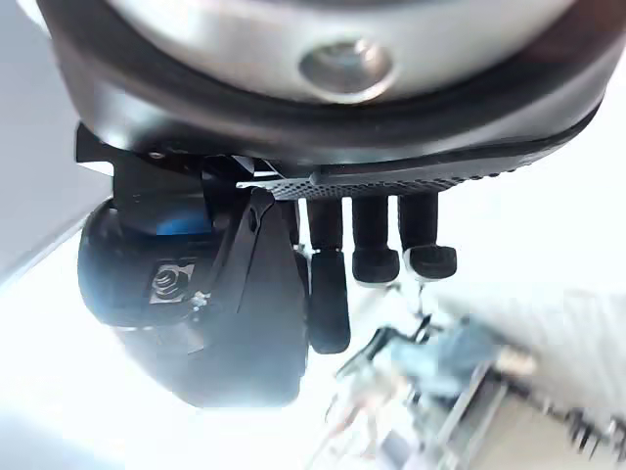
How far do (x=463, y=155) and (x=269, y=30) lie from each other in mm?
41

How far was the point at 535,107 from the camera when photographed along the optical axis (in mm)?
46

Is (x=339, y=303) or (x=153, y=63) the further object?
(x=339, y=303)

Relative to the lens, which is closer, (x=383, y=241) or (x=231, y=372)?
(x=231, y=372)

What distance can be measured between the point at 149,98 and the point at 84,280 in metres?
0.04

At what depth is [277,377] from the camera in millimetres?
81

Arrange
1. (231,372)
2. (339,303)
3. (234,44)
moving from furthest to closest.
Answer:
(339,303)
(231,372)
(234,44)

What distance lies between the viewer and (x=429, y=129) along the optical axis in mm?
48

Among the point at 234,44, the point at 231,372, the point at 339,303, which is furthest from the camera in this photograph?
the point at 339,303

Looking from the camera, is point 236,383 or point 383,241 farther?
point 383,241

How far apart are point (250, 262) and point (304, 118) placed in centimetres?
3.3

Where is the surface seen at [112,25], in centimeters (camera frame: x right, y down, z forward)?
(-2.8, -2.9, 3.9)

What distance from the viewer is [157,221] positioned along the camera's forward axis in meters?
0.06

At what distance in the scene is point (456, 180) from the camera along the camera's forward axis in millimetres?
76

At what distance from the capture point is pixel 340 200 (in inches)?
4.94

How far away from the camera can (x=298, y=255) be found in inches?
4.91

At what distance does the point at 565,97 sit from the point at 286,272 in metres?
0.07

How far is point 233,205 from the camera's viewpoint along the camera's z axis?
0.205ft

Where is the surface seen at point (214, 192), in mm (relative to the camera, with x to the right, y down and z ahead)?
(-21, -10, 61)

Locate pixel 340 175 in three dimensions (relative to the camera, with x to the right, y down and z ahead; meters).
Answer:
(0.005, -0.014, 0.065)

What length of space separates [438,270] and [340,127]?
106 mm

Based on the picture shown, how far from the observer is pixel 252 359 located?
72 mm

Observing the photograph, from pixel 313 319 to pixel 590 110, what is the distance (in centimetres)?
10.3
